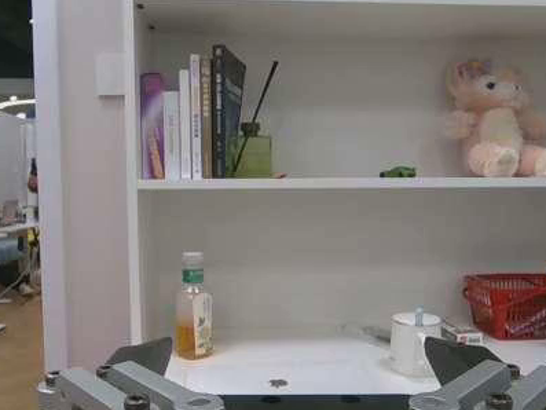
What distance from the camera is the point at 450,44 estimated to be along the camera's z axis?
4.193 feet

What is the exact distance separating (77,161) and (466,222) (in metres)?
0.925

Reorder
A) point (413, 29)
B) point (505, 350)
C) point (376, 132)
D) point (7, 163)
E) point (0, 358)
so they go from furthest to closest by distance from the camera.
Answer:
point (7, 163)
point (0, 358)
point (376, 132)
point (413, 29)
point (505, 350)

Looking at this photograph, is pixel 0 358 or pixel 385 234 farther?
pixel 0 358

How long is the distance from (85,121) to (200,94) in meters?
0.336

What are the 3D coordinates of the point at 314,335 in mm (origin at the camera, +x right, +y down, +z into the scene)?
(92, 293, 1208)

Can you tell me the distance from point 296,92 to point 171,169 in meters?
0.372

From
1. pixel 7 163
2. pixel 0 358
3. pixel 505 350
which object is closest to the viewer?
pixel 505 350

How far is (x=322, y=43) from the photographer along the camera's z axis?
49.52 inches

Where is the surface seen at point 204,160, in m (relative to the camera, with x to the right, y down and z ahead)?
(-0.135, -0.086, 1.063)

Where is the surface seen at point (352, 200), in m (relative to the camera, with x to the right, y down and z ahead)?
(0.188, -0.010, 1.280)

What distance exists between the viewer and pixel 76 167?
1238mm

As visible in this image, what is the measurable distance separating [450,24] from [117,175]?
802mm

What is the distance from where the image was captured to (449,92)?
4.218ft

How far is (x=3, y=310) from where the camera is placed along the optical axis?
4532mm

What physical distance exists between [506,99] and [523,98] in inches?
2.00

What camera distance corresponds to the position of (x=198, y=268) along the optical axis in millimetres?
1049

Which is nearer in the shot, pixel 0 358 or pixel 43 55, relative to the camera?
pixel 43 55

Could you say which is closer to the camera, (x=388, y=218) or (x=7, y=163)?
(x=388, y=218)

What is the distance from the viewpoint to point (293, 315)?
4.198 ft

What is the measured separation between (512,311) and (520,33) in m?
0.624

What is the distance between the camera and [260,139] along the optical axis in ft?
3.692

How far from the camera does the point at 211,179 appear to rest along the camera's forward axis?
1022mm
